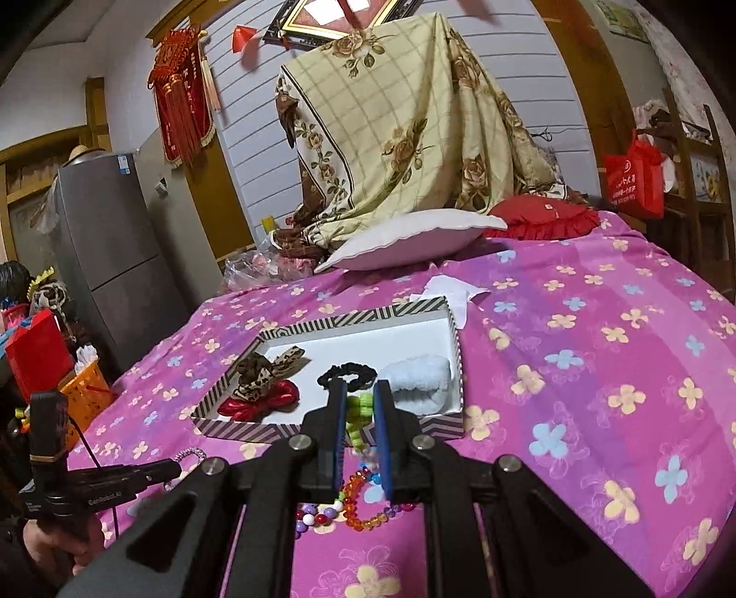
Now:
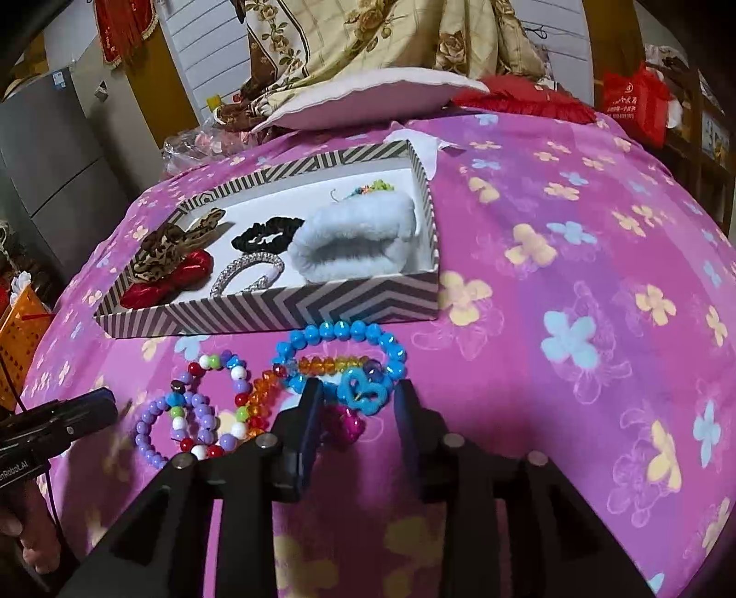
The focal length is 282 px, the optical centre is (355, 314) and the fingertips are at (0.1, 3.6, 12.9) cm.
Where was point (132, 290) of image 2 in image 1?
[228, 402]
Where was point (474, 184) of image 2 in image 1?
[493, 334]
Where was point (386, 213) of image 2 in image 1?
[431, 373]
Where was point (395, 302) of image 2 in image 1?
[437, 430]
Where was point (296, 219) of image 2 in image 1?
[367, 367]
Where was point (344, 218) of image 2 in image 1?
[405, 378]
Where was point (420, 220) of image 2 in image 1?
[454, 372]
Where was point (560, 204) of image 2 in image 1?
[558, 334]
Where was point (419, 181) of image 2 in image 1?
[453, 335]
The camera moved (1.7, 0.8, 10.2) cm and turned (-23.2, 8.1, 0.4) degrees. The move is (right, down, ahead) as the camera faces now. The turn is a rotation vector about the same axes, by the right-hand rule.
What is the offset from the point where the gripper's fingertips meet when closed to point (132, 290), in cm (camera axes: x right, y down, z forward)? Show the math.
Same point in image 1: (228, 402)
Lens distortion: too large to triangulate
Estimated depth: about 22.1 cm
Right of the camera: about -22.8 cm
Down from the camera: about -2.5 cm
From the fingertips = (right, down, depth) - fingertips = (-22.8, -2.5, 22.1) - (0.1, 3.6, 12.9) = (-22.9, -6.1, 9.2) cm
Would closing now pinch that exact spot? no
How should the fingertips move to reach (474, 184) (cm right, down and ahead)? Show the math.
Same point in image 1: (493, 334)
Lens distortion: too large to triangulate
Estimated depth: about 21.0 cm
Right of the camera: about 10.3 cm
Down from the camera: about -11.3 cm
From the fingertips = (right, down, depth) - fingertips = (10.3, -11.3, 21.0) - (0.1, 3.6, 12.9) = (10.2, -14.9, 8.1) cm
Would closing now pinch that exact spot? no
